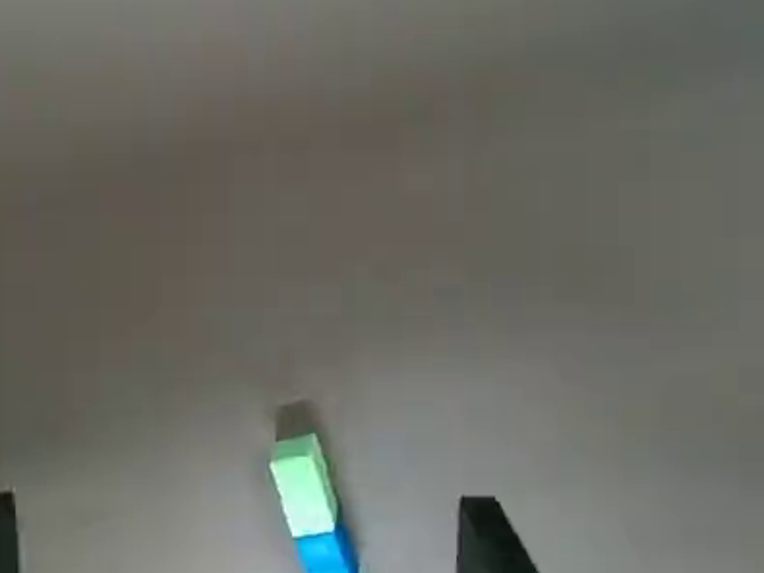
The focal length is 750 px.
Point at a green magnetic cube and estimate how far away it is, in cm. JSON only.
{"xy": [298, 461], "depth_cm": 33.2}
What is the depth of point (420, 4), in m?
0.285
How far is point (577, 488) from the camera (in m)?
0.335
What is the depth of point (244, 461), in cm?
35.4
